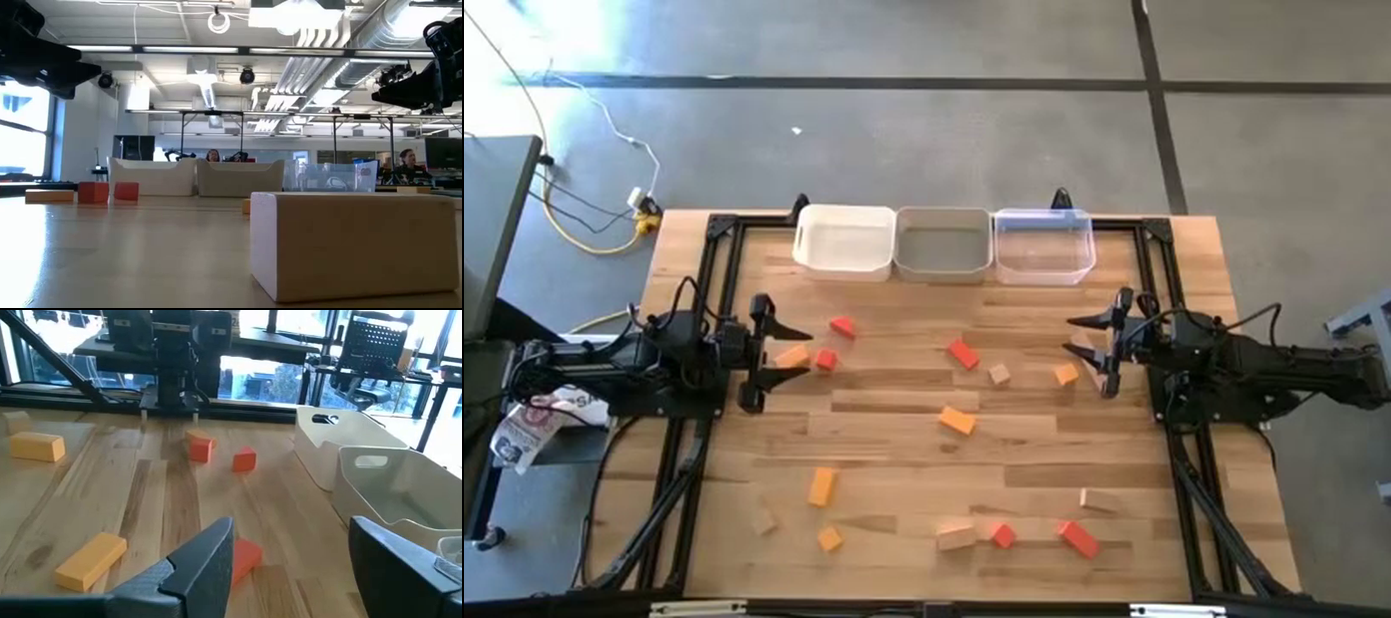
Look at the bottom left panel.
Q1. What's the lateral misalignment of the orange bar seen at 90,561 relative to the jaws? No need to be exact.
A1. 17cm left

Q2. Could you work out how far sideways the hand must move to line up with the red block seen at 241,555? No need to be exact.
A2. 3cm left

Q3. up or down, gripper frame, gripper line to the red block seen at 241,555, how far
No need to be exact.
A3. 13cm down

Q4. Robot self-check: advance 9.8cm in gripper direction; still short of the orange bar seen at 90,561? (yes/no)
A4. Yes

